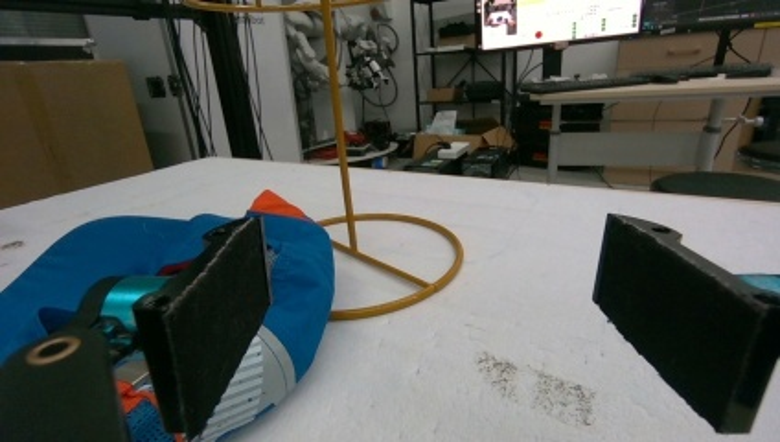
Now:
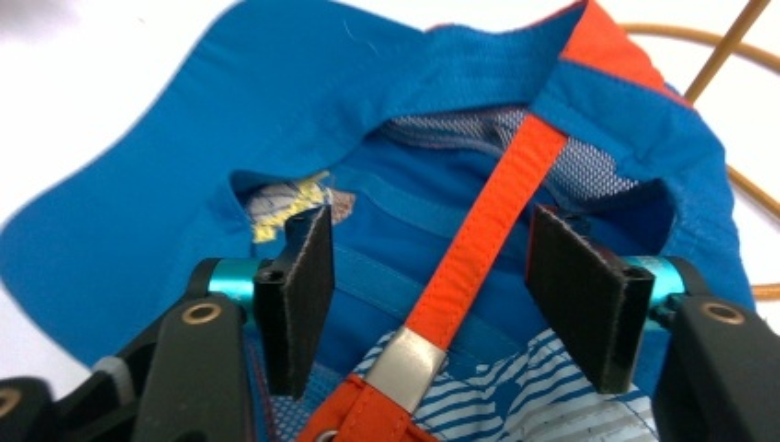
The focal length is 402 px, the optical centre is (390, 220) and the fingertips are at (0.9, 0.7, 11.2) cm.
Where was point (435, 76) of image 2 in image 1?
[194, 237]
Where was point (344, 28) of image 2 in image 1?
[143, 228]
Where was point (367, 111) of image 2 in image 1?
[152, 265]
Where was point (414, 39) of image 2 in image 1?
[183, 225]
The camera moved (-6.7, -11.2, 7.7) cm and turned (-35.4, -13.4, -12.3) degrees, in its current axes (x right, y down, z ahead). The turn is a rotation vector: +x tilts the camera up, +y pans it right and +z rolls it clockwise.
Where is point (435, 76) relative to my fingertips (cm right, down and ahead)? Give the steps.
In image 1: (194, 237)
Lens distortion: small
With the camera's turn undone = (194, 237) rotated by (35.4, 13.4, 12.3) degrees = (304, -70)
Parallax in y = -70 - 76 = -146 px
Pixels from centre = -70 - 220 = -290 px
Depth = (focal length * move down - pixels from centre * move ahead) / parallax = (402 * (-11.2) - (-290) * 7.7) / (-146) = (-4502.4 - (-2233)) / (-146) = -2269.4 / (-146) = 15.5 cm
Right of the camera = (x - centre x) * depth / focal length = (435 - 390) * 15.5 / 402 = 1.7 cm
Down from the camera = (y - centre y) * depth / focal length = (76 - 220) * 15.5 / 402 = -5.6 cm
From the fingertips = (right, down, depth) - fingertips = (1.7, -5.6, 15.5) - (0.9, 0.7, 11.2) = (0.8, -6.3, 4.3) cm
Between the fingers? no
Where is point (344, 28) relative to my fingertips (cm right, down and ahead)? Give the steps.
In image 1: (143, 228)
Lens distortion: small
With the camera's turn undone = (143, 228) rotated by (35.4, 13.4, 12.3) degrees = (252, -91)
Parallax in y = -91 - 28 = -119 px
Pixels from centre = -91 - 220 = -311 px
Depth = (focal length * move down - pixels from centre * move ahead) / parallax = (402 * (-11.2) - (-311) * 7.7) / (-119) = (-4502.4 - (-2394.7)) / (-119) = -2107.7 / (-119) = 17.7 cm
Right of the camera = (x - centre x) * depth / focal length = (344 - 390) * 17.7 / 402 = -2.0 cm
Down from the camera = (y - centre y) * depth / focal length = (28 - 220) * 17.7 / 402 = -8.5 cm
From the fingertips = (right, down, depth) - fingertips = (-2.0, -8.5, 17.7) - (0.9, 0.7, 11.2) = (-2.9, -9.2, 6.5) cm
Between the fingers? no
